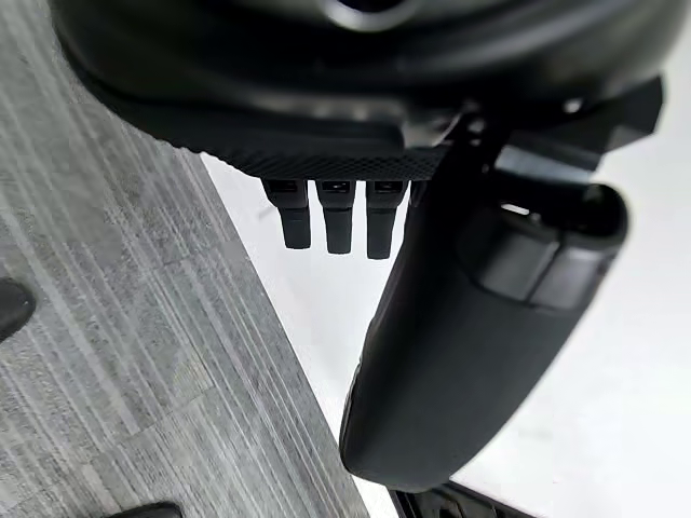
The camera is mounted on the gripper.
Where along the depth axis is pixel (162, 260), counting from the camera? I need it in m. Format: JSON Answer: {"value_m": 0.528}
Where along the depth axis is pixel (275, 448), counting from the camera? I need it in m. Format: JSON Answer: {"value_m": 0.597}
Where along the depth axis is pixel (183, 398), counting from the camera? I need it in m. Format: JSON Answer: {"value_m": 0.519}
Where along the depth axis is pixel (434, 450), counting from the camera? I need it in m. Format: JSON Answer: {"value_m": 0.063}
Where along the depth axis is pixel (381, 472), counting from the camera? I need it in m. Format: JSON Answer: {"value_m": 0.070}
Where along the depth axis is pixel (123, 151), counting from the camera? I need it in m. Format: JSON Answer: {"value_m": 0.514}
